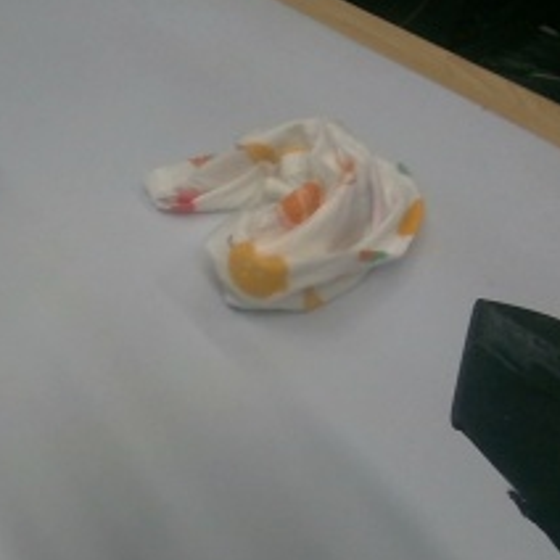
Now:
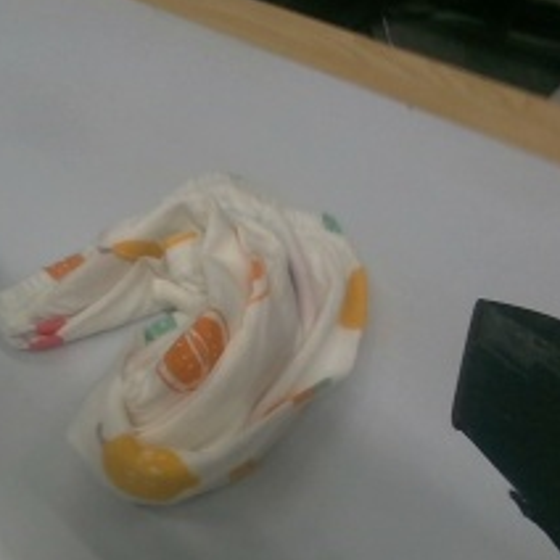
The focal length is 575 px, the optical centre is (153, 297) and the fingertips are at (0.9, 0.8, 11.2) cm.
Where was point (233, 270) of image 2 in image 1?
[332, 166]
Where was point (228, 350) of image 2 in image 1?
[323, 207]
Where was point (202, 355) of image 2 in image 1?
[306, 205]
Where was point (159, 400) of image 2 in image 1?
[272, 228]
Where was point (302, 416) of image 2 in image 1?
[359, 285]
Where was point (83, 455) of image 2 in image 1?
[214, 257]
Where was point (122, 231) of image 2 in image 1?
[254, 135]
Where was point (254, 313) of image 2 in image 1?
[343, 190]
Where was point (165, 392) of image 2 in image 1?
[277, 223]
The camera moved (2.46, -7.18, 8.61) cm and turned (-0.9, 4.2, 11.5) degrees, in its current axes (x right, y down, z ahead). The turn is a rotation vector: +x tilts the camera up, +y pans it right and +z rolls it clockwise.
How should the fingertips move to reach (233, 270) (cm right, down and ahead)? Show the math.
Same point in image 1: (332, 166)
Lens distortion: small
Without the rotation = (332, 166) rotated by (0.9, -4.2, -11.5) degrees = (258, 130)
Parallax in y = 130 − 270 = -140 px
Pixels from centre = 130 − 297 = -167 px
Depth = (focal length × move down − pixels from centre × move ahead) / parallax = (575 × (-7.18) − (-167) × 8.61) / (-140) = (-4128.5 − (-1437.87)) / (-140) = -2690.63 / (-140) = 19.2 cm
Right of the camera = (x − centre x) × depth / focal length = (233 − 153) × 19.2 / 575 = 2.7 cm
Down from the camera = (y − centre y) × depth / focal length = (270 − 297) × 19.2 / 575 = -0.9 cm
From the fingertips = (right, down, depth) − fingertips = (2.7, -0.9, 19.2) − (0.9, 0.8, 11.2) = (1.8, -1.7, 8.0) cm
Between the fingers? no
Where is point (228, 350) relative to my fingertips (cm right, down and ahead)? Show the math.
Same point in image 1: (323, 207)
Lens distortion: small
Without the rotation = (323, 207) rotated by (0.9, -4.2, -11.5) degrees = (257, 172)
Parallax in y = 172 − 350 = -178 px
Pixels from centre = 172 − 297 = -125 px
Depth = (focal length × move down − pixels from centre × move ahead) / parallax = (575 × (-7.18) − (-125) × 8.61) / (-178) = (-4128.5 − (-1076.25)) / (-178) = -3052.25 / (-178) = 17.1 cm
Right of the camera = (x − centre x) × depth / focal length = (228 − 153) × 17.1 / 575 = 2.2 cm
Down from the camera = (y − centre y) × depth / focal length = (350 − 297) × 17.1 / 575 = 1.6 cm
From the fingertips = (right, down, depth) − fingertips = (2.2, 1.6, 17.1) − (0.9, 0.8, 11.2) = (1.3, 0.8, 5.9) cm
Between the fingers? no
